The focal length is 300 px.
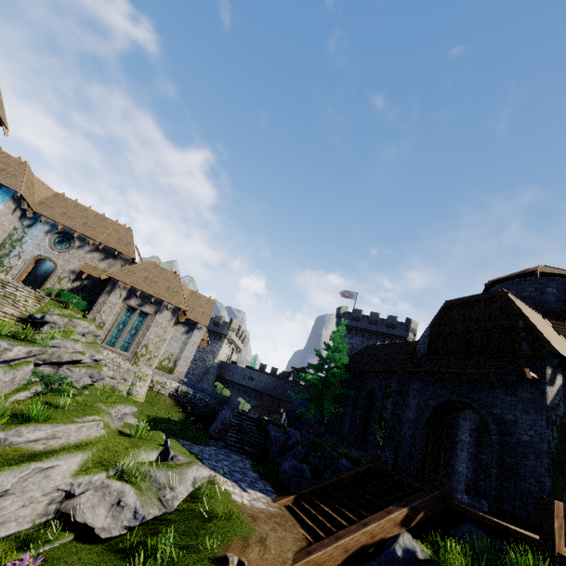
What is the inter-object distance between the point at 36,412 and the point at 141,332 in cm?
1742

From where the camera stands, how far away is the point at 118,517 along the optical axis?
24.3ft

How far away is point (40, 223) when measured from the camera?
85.6 feet

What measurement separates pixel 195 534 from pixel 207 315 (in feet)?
77.6

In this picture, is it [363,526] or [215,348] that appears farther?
[215,348]

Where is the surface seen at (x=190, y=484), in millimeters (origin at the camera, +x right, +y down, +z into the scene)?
(-2864, 6239, 9133)

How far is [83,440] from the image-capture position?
8477 mm

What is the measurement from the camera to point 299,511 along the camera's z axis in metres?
9.71

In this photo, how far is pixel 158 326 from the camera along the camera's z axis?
82.3ft

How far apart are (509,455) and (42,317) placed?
79.1ft

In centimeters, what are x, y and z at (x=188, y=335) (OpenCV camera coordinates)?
(-919, 511, 2891)

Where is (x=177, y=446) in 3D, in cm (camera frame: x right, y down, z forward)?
(-370, 574, 1037)

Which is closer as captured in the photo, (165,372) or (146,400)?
(146,400)

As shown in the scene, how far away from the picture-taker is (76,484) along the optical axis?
7.42 m

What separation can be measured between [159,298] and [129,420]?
41.8ft

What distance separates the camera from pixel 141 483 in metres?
8.17

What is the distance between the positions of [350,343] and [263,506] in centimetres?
3599

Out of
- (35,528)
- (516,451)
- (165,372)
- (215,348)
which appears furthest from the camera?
(215,348)

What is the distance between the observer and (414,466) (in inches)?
517

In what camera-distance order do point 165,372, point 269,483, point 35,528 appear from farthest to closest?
1. point 165,372
2. point 269,483
3. point 35,528

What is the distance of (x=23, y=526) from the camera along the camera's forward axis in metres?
6.71

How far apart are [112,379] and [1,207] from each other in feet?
51.0

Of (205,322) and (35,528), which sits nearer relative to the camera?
(35,528)
